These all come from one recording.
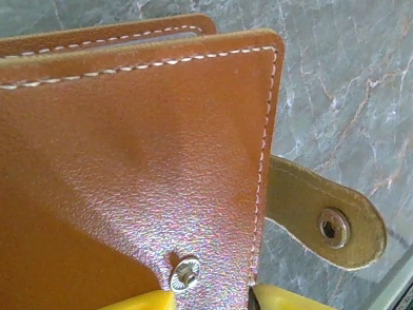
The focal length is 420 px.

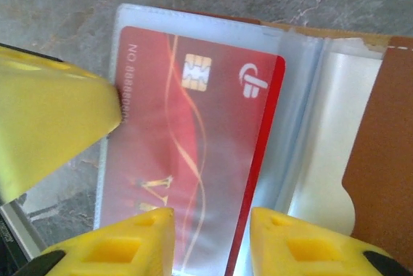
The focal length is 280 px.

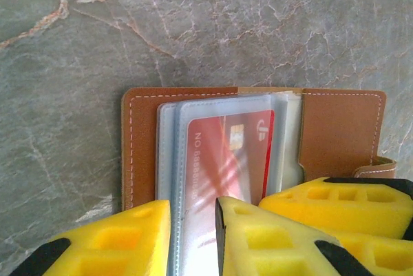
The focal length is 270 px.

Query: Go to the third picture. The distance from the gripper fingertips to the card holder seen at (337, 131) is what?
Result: I estimate 10.5 cm.
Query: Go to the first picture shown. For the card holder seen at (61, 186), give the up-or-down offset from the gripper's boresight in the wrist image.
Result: Moving 3.8 cm up aligns it.
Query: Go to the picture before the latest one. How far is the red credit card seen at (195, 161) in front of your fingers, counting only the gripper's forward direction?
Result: 0.7 cm more.
